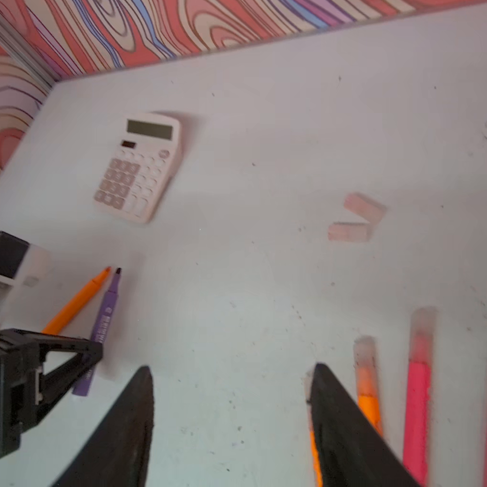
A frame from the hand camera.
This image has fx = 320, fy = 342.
| Euclidean distance to the calculator from fingertips (m) | 0.394 |
| the orange pen at (68, 313) side relative to gripper (left/right) | left |
| TCP to the orange pen at (68, 313) along tool axis (m) | 0.239 |
| fingertips → the purple pen at (109, 301) (m) | 0.294 |
